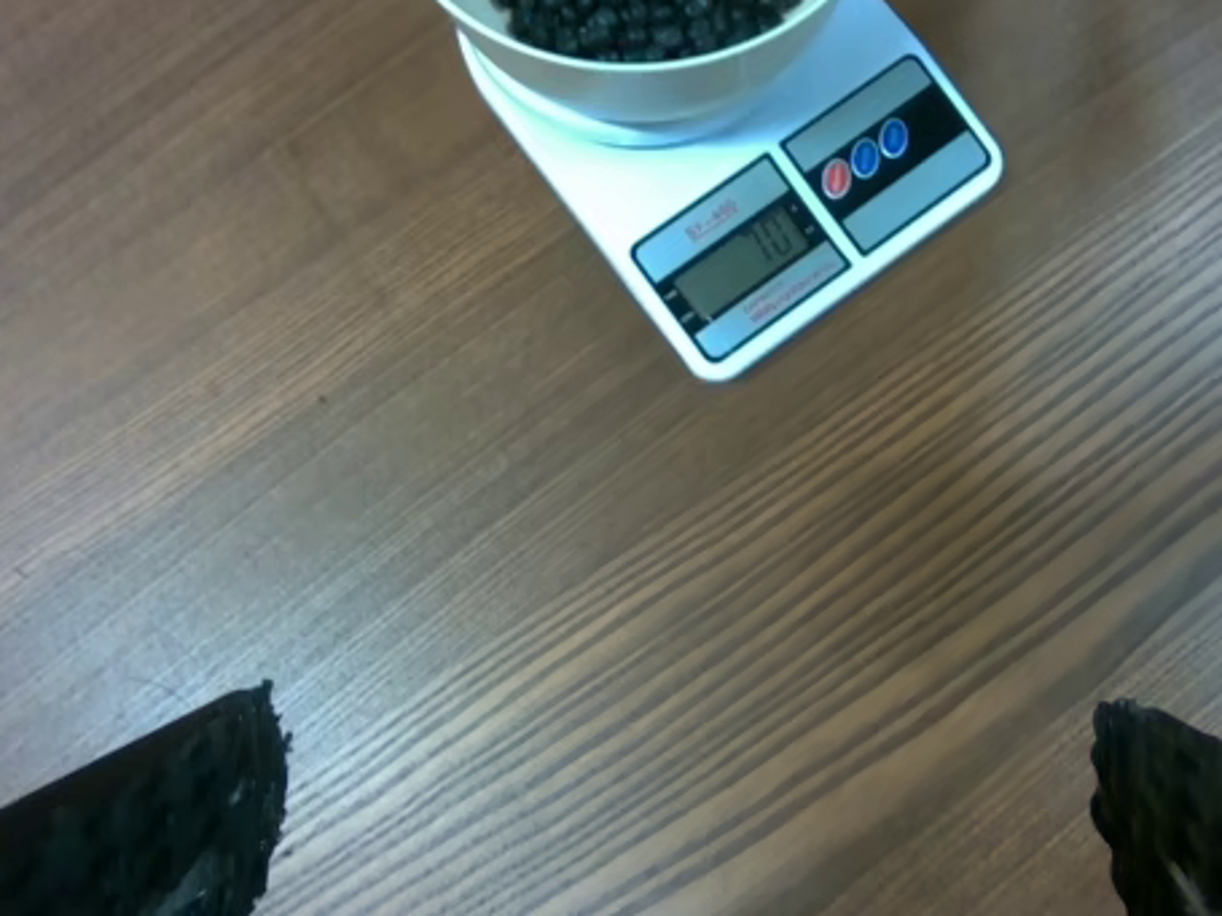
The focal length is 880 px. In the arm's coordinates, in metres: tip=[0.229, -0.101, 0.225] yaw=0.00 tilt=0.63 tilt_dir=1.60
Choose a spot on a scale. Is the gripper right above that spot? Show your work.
Scale: at (750, 208)
Going straight down, the gripper lands at: (719, 633)
Offset right in the picture ≈ 0.011 m
Offset up in the picture ≈ 0.159 m
Picture right, in the arm's axes = (cos(yaw), sin(yaw)) = (cos(0.00), sin(0.00)) = (1.000, 0.000)
Picture up, in the arm's axes = (-sin(yaw), cos(yaw)) = (0.000, 1.000)
Move = offset right × picture right + offset up × picture up = 0.011 × (1.000, 0.000) + 0.159 × (0.000, 1.000) = (0.011, 0.159) m
New position = tip + move = (0.229, -0.101) + (0.011, 0.159) = (0.240, 0.058) m
Distance to move = √(0.011² + 0.159²) = 0.159 m
Lined up (within 0.02 m)? 0.159 ≥ 0.02, so no
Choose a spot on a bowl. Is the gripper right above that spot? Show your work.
Bowl: at (691, 87)
Going straight down, the gripper lands at: (719, 633)
Offset right in the picture ≈ -0.009 m
Offset up in the picture ≈ 0.169 m
Picture right, in the arm's axes = (cos(yaw), sin(yaw)) = (cos(0.00), sin(0.00)) = (1.000, 0.000)
Picture up, in the arm's axes = (-sin(yaw), cos(yaw)) = (0.000, 1.000)
Move = offset right × picture right + offset up × picture up = -0.009 × (1.000, 0.000) + 0.169 × (0.000, 1.000) = (-0.009, 0.169) m
New position = tip + move = (0.229, -0.101) + (-0.009, 0.169) = (0.220, 0.068) m
Distance to move = √((-0.009)² + 0.169²) = 0.169 m
Lined up (within 0.02 m)? 0.169 ≥ 0.02, so no
